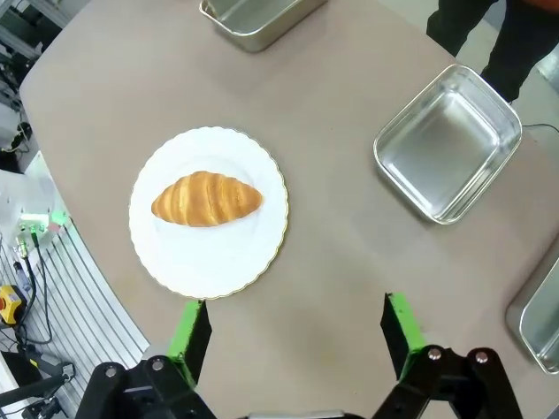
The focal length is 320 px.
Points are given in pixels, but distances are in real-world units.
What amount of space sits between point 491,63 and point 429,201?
81.7cm

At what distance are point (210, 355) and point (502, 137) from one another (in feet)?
1.566

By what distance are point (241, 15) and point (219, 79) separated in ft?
0.399

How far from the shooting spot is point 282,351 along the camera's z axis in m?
0.368

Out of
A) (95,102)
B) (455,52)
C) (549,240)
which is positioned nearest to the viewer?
(549,240)

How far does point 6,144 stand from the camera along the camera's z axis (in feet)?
4.826

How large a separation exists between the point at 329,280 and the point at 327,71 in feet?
0.905

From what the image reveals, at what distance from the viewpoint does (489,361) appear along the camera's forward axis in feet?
0.253

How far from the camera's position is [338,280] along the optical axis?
0.368 meters

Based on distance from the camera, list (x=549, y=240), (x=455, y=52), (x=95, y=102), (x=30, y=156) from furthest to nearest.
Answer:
(x=30, y=156) → (x=455, y=52) → (x=95, y=102) → (x=549, y=240)

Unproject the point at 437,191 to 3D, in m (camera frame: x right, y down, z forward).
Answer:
(0.193, -0.023, 0.358)

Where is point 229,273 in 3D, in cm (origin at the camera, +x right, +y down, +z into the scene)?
(-6.1, 7.8, 38.1)

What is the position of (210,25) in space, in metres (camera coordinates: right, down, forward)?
(-0.111, -0.300, 0.452)

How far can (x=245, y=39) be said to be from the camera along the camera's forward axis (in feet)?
1.267

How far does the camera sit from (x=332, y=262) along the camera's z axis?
372 mm

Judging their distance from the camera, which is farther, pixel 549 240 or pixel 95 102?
pixel 95 102

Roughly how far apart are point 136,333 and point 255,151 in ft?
1.448

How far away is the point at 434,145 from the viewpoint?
0.367m

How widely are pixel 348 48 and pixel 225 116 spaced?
199 millimetres

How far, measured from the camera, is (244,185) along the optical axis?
0.378 metres

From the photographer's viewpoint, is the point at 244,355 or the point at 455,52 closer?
the point at 244,355

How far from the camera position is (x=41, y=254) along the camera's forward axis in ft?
1.998
